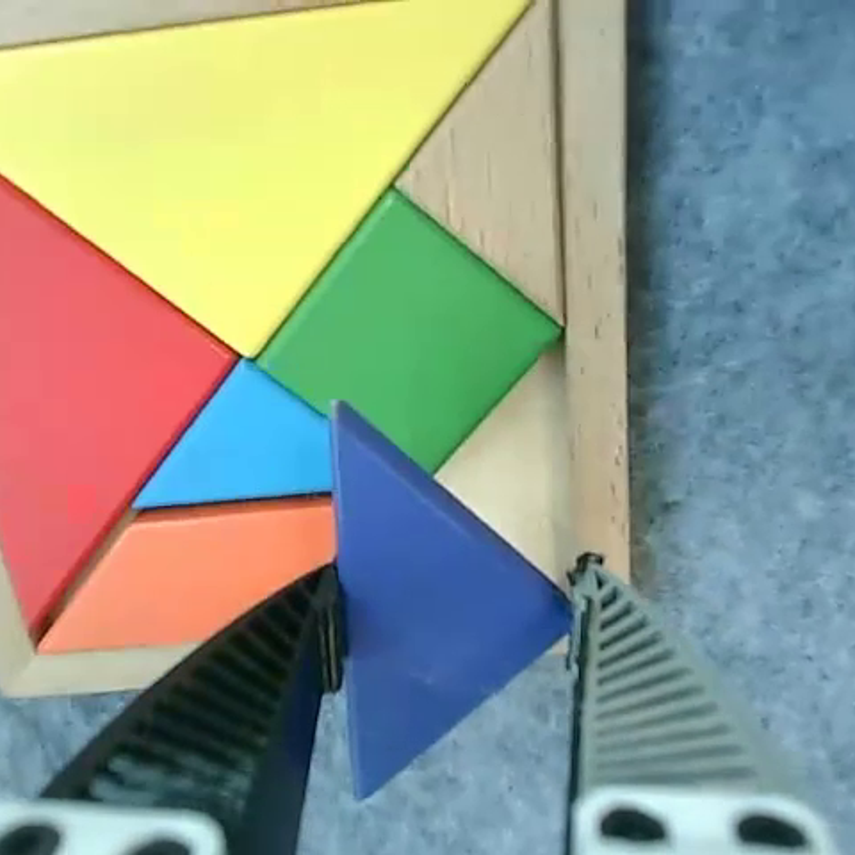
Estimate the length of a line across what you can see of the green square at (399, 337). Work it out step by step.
Actual size ≈ 3.5 cm
Edge pixels: (322, 274), (489, 411)
Size in pixels = sqrt((489 - 322)^2 + (411 - 274)^2) = 216 px
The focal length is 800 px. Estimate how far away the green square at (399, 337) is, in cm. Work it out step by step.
Depth = focal length * actual size / size in pixels = 800 * 3.5 / 216 = 13.0 cm
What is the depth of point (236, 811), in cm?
7.6
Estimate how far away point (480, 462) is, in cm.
14.5
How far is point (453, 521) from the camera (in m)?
0.119
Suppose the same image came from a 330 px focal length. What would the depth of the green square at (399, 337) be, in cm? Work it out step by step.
Depth = focal length * actual size / size in pixels = 330 * 3.5 / 216 = 5.3 cm
